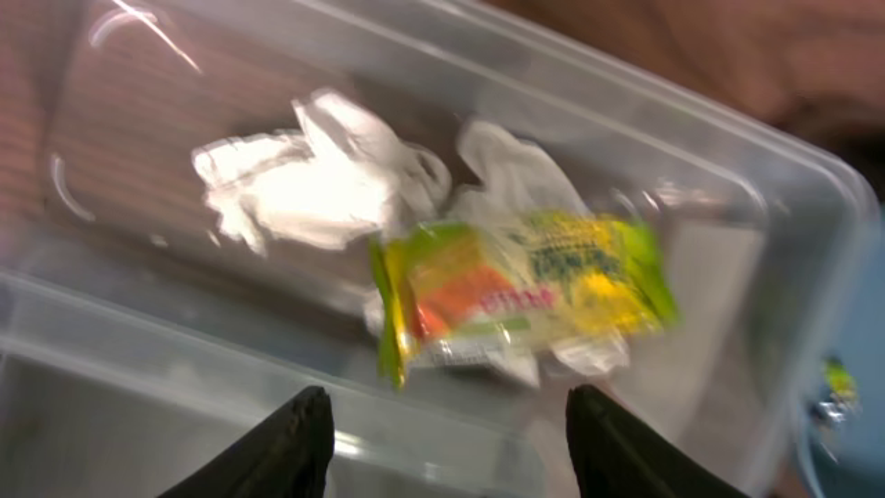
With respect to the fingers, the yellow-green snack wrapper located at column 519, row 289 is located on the right.
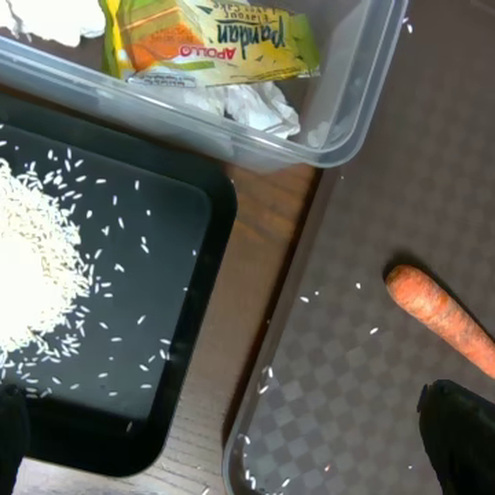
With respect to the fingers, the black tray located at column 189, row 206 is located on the left.
